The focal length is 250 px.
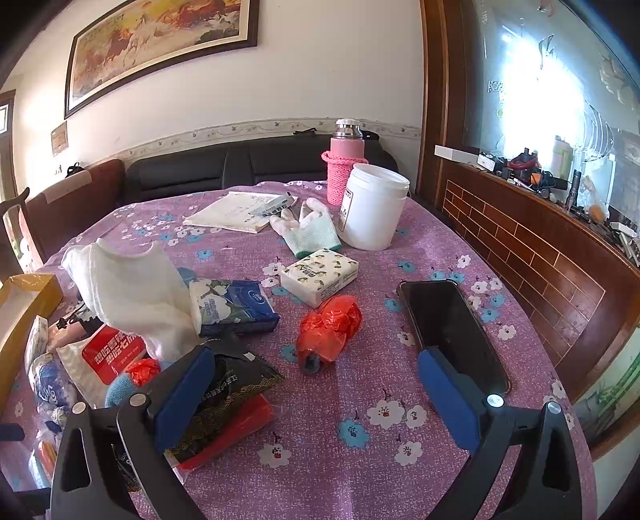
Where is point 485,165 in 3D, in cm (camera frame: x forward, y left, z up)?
(76.6, -70.7, 46.4)

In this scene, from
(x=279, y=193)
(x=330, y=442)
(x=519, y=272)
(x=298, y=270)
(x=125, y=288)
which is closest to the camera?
(x=330, y=442)

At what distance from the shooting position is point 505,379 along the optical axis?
149 millimetres

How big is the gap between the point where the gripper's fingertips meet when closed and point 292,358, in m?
0.076

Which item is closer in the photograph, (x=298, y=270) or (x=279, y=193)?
(x=298, y=270)

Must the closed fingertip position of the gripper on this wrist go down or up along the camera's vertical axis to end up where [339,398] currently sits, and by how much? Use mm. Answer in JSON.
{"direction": "down", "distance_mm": 52}

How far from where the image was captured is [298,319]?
23.2 cm

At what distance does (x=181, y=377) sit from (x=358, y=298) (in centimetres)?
20.3

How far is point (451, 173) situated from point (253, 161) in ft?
3.612

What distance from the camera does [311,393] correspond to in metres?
0.168

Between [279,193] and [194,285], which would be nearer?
[194,285]

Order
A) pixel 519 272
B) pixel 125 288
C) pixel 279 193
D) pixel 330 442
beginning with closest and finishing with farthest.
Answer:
pixel 330 442 < pixel 125 288 < pixel 279 193 < pixel 519 272

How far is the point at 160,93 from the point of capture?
1.118 meters

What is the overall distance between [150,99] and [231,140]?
0.791 meters

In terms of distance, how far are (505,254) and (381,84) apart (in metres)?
1.375

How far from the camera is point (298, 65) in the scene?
1163mm

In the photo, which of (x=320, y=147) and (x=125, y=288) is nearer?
(x=125, y=288)

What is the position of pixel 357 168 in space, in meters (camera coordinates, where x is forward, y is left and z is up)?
(0.292, -0.054, 0.139)

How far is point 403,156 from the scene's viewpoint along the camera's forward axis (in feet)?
5.009

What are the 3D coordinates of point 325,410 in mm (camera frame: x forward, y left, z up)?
(156, -7, -95)

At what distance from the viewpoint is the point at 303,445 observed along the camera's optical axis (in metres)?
0.133

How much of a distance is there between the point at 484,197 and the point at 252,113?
4.745 ft

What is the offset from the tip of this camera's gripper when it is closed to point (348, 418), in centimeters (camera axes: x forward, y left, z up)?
(2.1, -2.2, -6.2)

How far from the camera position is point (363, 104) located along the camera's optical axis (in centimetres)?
134.3

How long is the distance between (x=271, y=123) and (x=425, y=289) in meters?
1.584

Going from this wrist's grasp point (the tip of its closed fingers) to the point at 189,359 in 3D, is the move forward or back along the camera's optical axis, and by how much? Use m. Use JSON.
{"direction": "back", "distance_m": 0.041}

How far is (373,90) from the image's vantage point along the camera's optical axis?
1.284 meters
